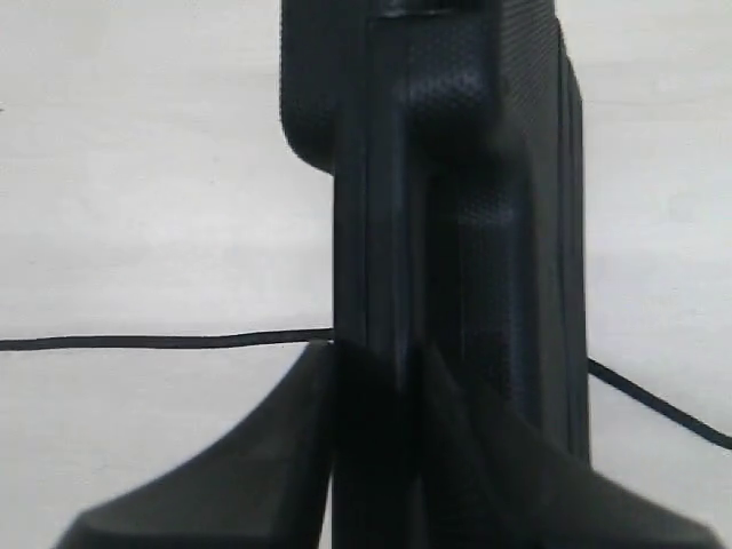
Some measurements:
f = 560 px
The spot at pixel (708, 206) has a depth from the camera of 31.2cm.
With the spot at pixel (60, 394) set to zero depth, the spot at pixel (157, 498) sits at -29.9cm.
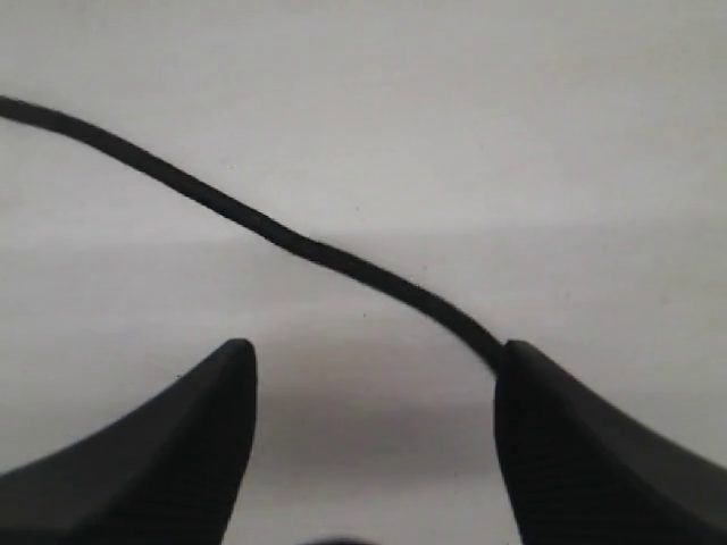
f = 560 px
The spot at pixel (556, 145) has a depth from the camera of 22.3cm.
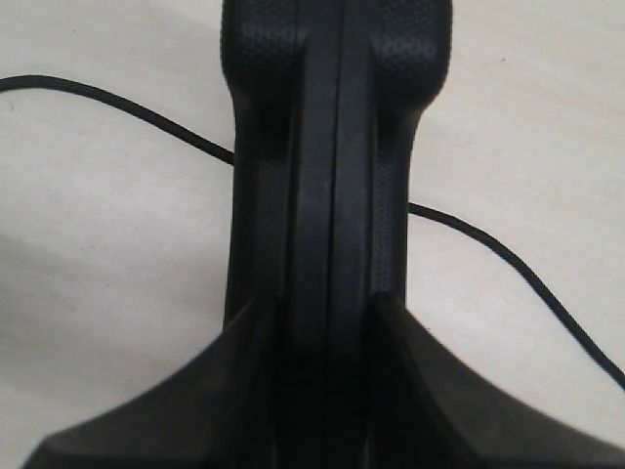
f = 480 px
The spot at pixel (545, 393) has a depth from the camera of 34.7cm.
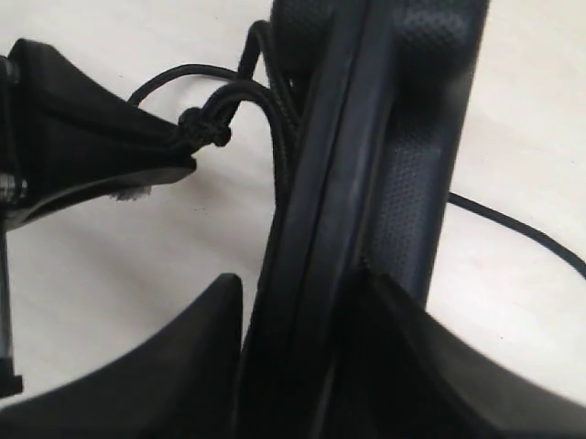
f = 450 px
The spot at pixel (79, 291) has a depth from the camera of 31.7cm.
